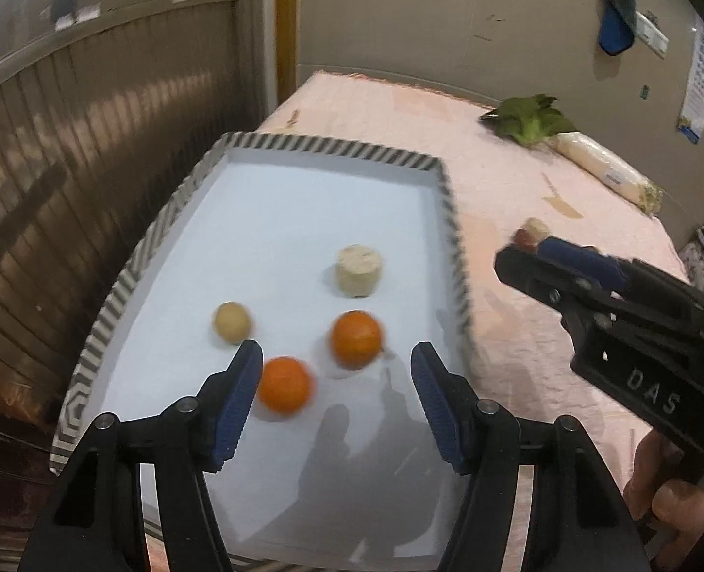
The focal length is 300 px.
(1) Compared with point x=380, y=217, is point x=404, y=492 closer to the camera?
Solution: yep
(2) Compared with point x=424, y=94, is point x=253, y=431 closer to the camera?
Solution: yep
(3) Compared with point x=236, y=78, is point x=508, y=168 closer to the camera?
Solution: yep
(4) what is distance of point x=544, y=360 to the camera
Solution: 7.7 inches
